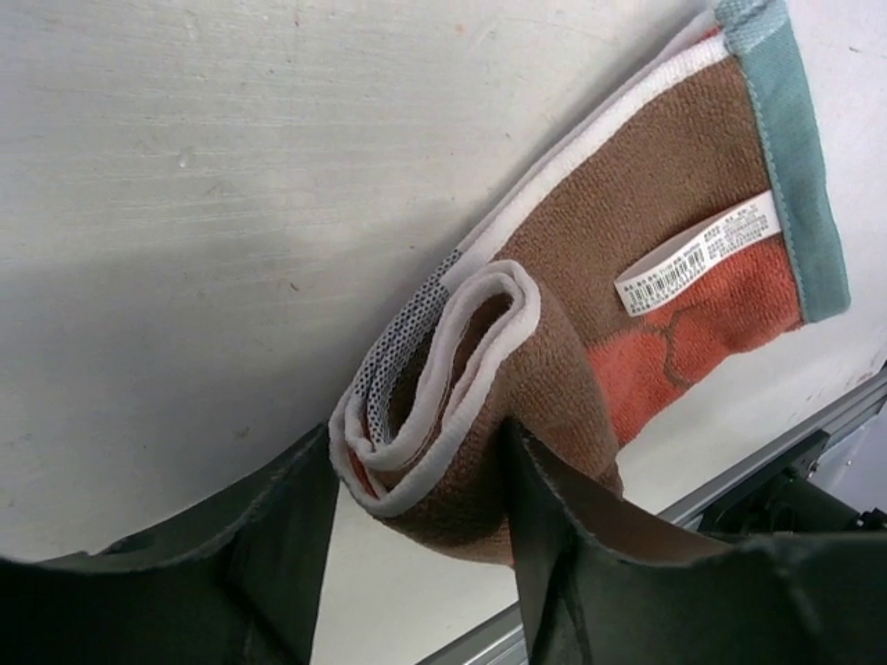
the teal-trimmed hem horizontal offset from tool tip (inches; count left as positive): -3.8
tool tip to the teal-trimmed hem along axis (inches): 3.5
lateral correction for the brown terry towel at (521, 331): right
claw tip to the small white label distance (inches): 3.9
